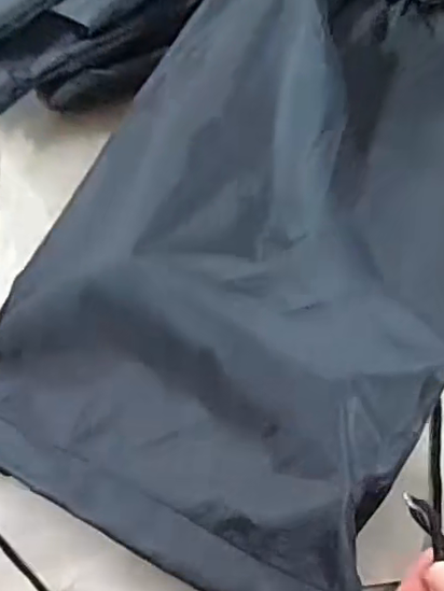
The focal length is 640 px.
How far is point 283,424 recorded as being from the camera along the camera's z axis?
30.4 cm

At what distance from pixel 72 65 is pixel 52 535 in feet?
1.138

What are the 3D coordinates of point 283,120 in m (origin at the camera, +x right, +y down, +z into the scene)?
(0.039, -0.102, 0.404)

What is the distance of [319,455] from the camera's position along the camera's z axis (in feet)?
0.932

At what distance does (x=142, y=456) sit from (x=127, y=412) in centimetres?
2.7

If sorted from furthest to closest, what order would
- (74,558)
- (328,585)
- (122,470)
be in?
(74,558) → (122,470) → (328,585)

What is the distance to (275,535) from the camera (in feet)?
0.894

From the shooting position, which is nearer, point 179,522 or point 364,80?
point 179,522

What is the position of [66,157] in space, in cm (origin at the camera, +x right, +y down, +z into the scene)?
(-12.0, -10.3, 53.7)

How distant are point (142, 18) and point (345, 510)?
0.411m

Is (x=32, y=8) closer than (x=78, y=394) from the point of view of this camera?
No

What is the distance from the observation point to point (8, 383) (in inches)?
14.45

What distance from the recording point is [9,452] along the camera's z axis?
33.6cm

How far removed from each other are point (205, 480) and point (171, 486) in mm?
17

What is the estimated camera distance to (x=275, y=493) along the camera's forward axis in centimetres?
28.2

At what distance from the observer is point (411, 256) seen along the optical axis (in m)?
0.350

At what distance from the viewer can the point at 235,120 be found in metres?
0.402

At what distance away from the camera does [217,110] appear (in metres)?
0.404

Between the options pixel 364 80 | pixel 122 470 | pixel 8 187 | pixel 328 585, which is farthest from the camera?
pixel 8 187

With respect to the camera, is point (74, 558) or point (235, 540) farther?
point (74, 558)

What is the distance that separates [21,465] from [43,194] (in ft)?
0.825

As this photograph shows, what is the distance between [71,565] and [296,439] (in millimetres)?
152

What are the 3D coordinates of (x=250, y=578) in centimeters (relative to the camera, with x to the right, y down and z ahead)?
(1.2, 12.8, 27.2)
